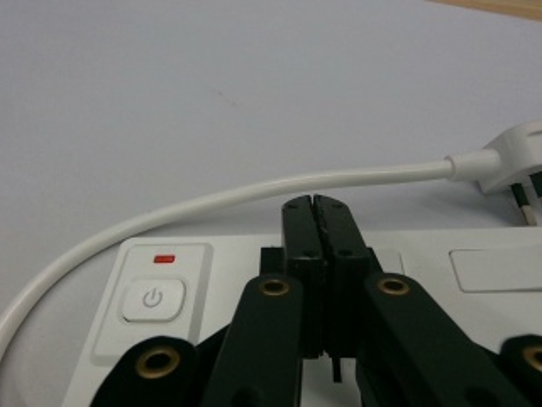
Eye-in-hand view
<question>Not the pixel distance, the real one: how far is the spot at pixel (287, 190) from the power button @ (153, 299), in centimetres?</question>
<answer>6.3 cm</answer>
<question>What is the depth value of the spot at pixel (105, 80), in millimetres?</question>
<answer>250 mm</answer>
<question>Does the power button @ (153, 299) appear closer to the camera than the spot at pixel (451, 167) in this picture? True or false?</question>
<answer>true</answer>
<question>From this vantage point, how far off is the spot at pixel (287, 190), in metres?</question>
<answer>0.143 m</answer>
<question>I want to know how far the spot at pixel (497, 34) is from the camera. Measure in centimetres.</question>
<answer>23.5 cm</answer>
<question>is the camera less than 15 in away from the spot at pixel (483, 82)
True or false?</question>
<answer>true</answer>
